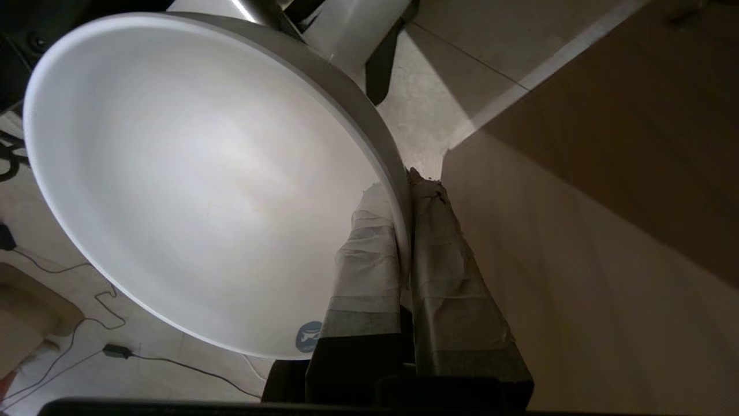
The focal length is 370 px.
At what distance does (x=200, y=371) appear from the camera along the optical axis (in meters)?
1.432

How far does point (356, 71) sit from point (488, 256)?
12.24 inches

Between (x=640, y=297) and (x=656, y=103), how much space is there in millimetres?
239

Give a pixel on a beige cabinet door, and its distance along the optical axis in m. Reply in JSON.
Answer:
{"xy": [577, 277], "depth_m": 0.302}

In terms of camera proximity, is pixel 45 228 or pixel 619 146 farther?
pixel 45 228

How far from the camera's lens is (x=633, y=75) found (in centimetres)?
44.2

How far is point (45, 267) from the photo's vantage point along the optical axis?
125.8 centimetres

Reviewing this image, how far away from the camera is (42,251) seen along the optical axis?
3.995 feet

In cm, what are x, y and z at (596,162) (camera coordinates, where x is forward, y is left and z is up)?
(38.6, -23.6, 4.9)

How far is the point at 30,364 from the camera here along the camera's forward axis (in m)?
1.579

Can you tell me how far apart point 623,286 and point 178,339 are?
1.476 metres

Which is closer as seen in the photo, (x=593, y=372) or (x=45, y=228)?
(x=593, y=372)

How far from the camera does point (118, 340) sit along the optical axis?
1403mm

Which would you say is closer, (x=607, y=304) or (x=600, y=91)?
(x=607, y=304)

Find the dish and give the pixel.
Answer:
(196,179)

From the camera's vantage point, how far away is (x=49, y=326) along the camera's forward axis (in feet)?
4.468

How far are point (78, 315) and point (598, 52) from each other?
1.764 m

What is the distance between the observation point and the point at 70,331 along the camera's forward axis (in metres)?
1.420

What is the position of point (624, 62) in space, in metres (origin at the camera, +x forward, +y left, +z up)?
(0.476, -0.330, 0.192)
